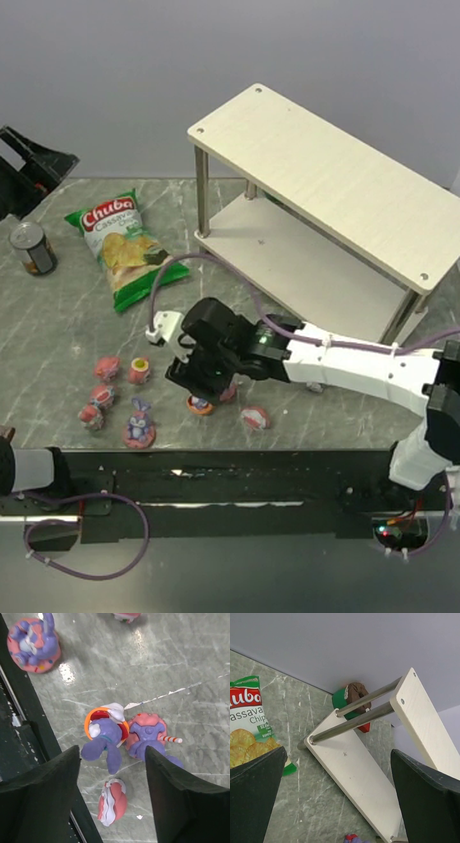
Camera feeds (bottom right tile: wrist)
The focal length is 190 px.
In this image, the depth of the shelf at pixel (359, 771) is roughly 64.7 centimeters.
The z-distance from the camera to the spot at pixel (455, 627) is 49.8 centimeters.
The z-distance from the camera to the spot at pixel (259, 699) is 43.1 centimeters.
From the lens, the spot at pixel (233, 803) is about 8.0 centimeters away.
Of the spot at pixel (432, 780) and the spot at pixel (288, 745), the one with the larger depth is the spot at pixel (288, 745).
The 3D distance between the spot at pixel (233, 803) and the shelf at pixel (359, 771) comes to 58.7 centimeters.
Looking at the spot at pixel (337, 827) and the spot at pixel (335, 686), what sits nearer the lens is the spot at pixel (337, 827).
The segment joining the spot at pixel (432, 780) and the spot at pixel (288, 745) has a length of 51.3 centimeters.
